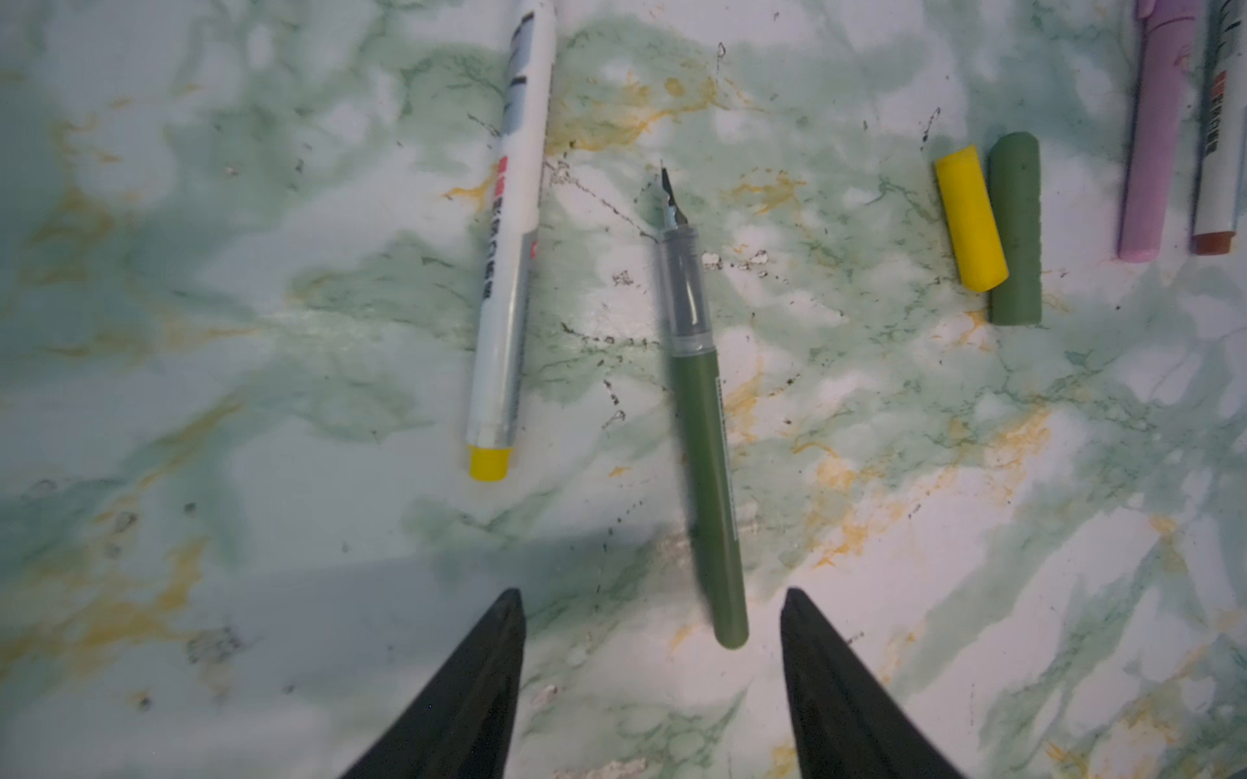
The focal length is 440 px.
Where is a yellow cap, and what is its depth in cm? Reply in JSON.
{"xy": [958, 171], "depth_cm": 13.5}
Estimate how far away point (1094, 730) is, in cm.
18.7
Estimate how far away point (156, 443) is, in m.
0.089
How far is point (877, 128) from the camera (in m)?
0.135
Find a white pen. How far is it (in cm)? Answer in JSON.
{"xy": [521, 155], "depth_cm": 9.7}
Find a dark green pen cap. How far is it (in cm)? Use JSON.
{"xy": [1015, 152], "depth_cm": 13.9}
